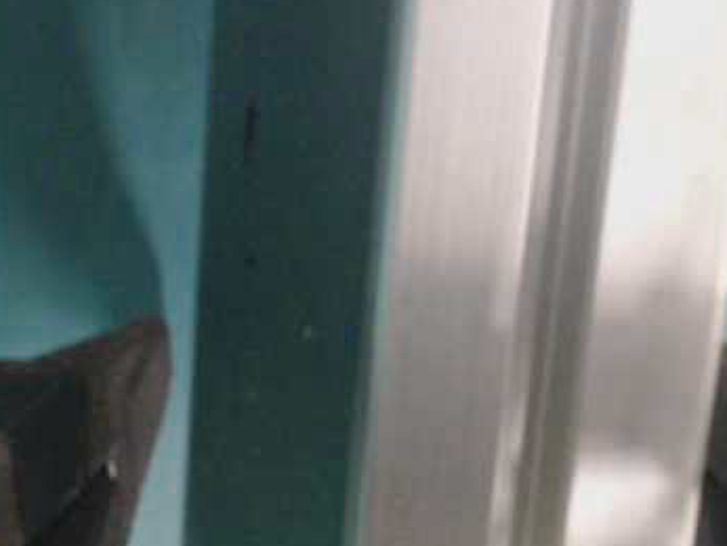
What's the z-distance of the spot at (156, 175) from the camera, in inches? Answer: Roughly 5.8 in from the viewpoint.
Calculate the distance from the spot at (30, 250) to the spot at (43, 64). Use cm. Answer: Somewhere around 2.0 cm.
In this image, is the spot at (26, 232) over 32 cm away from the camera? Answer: Nope
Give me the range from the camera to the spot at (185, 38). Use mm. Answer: It's roughly 144 mm from the lens.
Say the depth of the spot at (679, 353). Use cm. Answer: Estimated at 11.1 cm.
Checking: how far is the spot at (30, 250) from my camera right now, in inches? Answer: 5.8 in, roughly.
